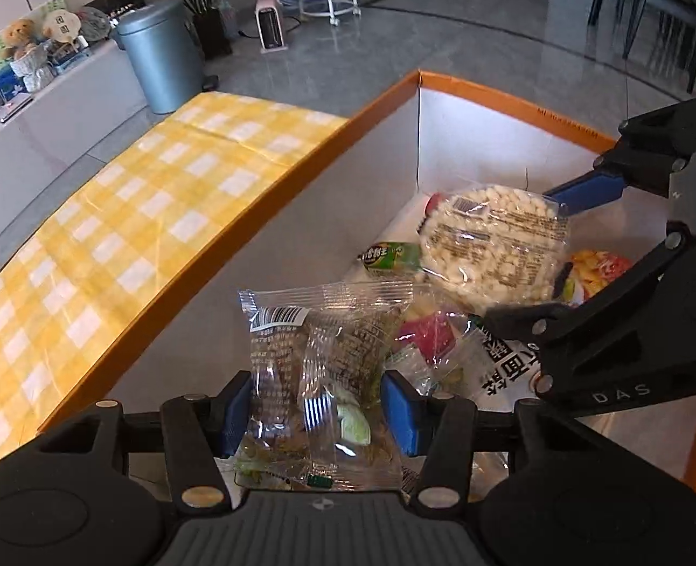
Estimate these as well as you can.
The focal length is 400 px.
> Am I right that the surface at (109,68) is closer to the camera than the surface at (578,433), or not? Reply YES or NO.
NO
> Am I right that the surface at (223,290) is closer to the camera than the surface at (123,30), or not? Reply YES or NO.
YES
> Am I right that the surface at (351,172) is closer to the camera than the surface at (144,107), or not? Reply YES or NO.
YES
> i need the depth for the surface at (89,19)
1.046 m
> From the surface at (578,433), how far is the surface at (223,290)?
0.153 m
